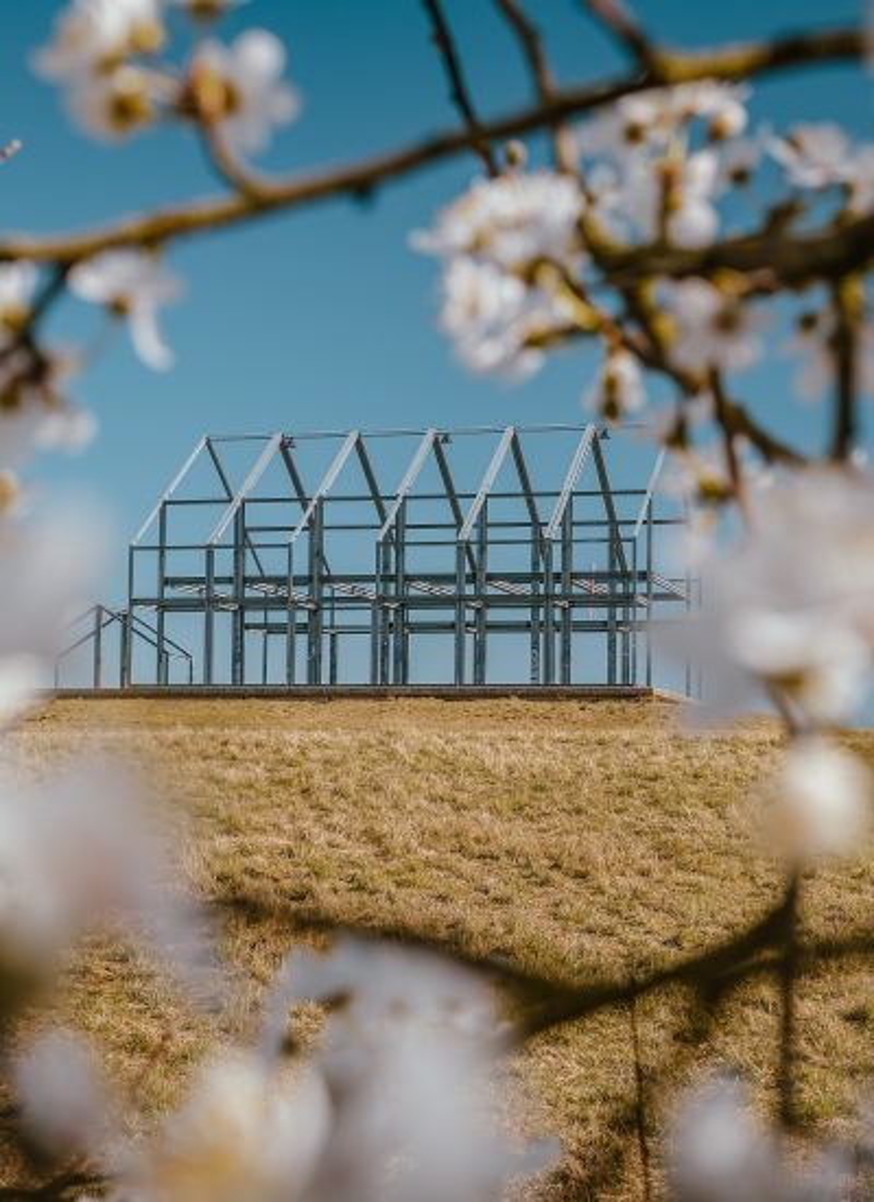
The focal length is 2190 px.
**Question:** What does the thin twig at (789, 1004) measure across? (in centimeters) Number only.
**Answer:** 0.3

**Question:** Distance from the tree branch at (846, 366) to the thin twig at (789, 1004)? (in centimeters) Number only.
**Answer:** 15.6

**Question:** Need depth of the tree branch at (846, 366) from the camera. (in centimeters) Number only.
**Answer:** 50.1

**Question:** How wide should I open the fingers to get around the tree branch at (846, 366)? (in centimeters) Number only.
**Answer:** 0.5

